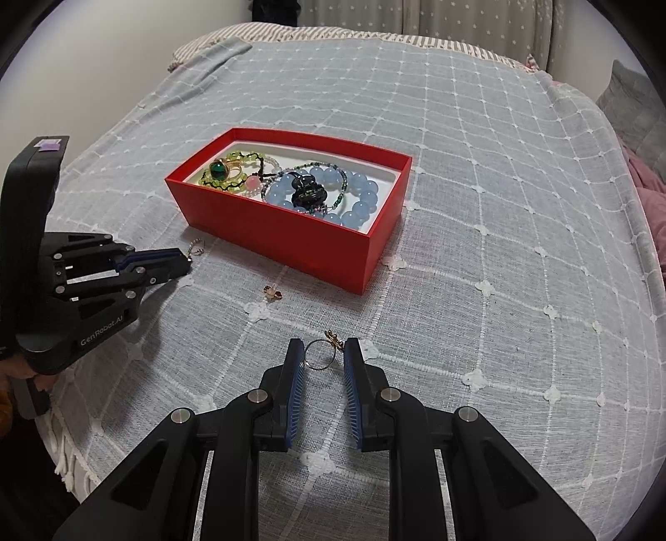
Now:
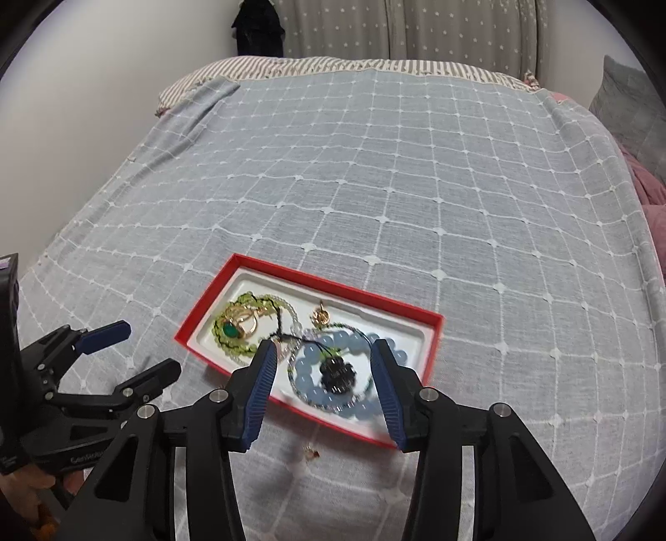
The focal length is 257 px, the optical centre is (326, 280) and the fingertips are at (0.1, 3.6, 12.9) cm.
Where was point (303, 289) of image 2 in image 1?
[287, 147]
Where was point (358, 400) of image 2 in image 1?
[327, 211]
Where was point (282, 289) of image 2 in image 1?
[269, 151]
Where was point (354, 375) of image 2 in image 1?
[324, 193]
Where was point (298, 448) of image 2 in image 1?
[260, 288]
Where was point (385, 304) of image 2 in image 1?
[360, 151]
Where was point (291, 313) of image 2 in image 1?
[273, 163]
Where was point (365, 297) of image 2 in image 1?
[343, 146]
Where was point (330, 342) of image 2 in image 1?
[305, 173]
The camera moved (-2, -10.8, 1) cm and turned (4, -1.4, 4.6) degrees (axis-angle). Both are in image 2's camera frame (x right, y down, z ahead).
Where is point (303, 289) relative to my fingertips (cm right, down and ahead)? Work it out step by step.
In image 1: (287, 147)
Lens distortion: too large to triangulate
Estimated depth ≈ 20.3 cm
Right of the camera = (x − centre x) × depth / focal length = (303 − 326) × 20.3 / 257 = -1.8 cm
Down from the camera = (y − centre y) × depth / focal length = (289 − 280) × 20.3 / 257 = 0.7 cm
Offset = (right, down, depth) − fingertips = (-1.8, 0.7, 20.3) − (0.1, 3.6, 12.9) = (-1.9, -2.9, 7.4) cm
Between the fingers? no
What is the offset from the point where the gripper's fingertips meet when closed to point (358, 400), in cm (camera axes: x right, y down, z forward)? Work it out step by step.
In image 1: (327, 211)
Lens distortion: small
With the camera's turn undone = (327, 211) rotated by (-4, 1.4, -4.6) degrees = (328, 230)
Shift in y = 230 − 400 = -170 px
Pixels from centre = 230 − 280 = -50 px
Depth = (focal length × move down − pixels from centre × move ahead) / shift = (257 × (-10.8) − (-50) × 1) / (-170) = (-2775.6 − (-50)) / (-170) = -2725.6 / (-170) = 16.0 cm
Right of the camera ≈ 2.2 cm
Down from the camera ≈ 8.1 cm
Offset = (right, down, depth) − fingertips = (2.2, 8.1, 16.0) − (0.1, 3.6, 12.9) = (2.1, 4.5, 3.1) cm
Between the fingers? no
